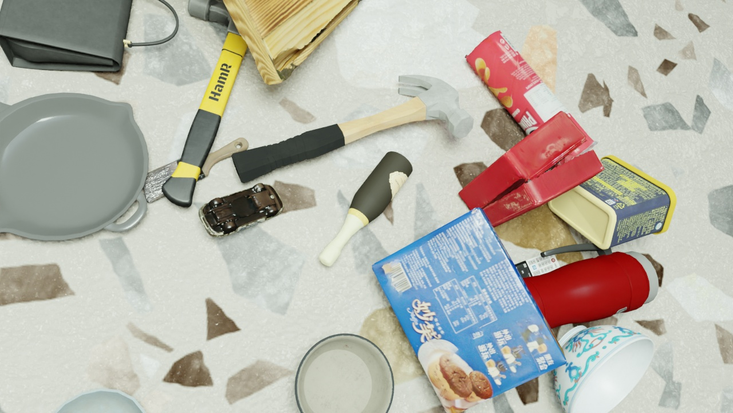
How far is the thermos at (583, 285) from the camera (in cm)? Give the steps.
Edges: (536, 304), (656, 272)
True size parallel to the image plane: about 17.2 cm
Apparent size = sqrt((656 - 536)^2 + (304 - 272)^2) = 124 px
Focal length: about 530 px
Distance = focal length * true size / apparent size = 530 * 17.2 / 124 = 73.5 cm
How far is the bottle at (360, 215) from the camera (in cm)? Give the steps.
Edges: (403, 155), (322, 264)
True size parallel to the image plane: about 18.3 cm
Apparent size = sqrt((403 - 322)^2 + (264 - 155)^2) = 136 px
Distance = focal length * true size / apparent size = 530 * 18.3 / 136 = 71.3 cm
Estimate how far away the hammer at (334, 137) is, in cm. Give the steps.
Edges: (231, 158), (465, 111)
True size parallel to the image plane: about 33.0 cm
Apparent size = sqrt((465 - 231)^2 + (158 - 111)^2) = 239 px
Distance = focal length * true size / apparent size = 530 * 33.0 / 239 = 73.2 cm
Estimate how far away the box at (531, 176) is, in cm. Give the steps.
Edges: (469, 209), (580, 125)
True size parallel to the image plane: about 19.1 cm
Apparent size = sqrt((580 - 469)^2 + (209 - 125)^2) = 139 px
Distance = focal length * true size / apparent size = 530 * 19.1 / 139 = 72.8 cm
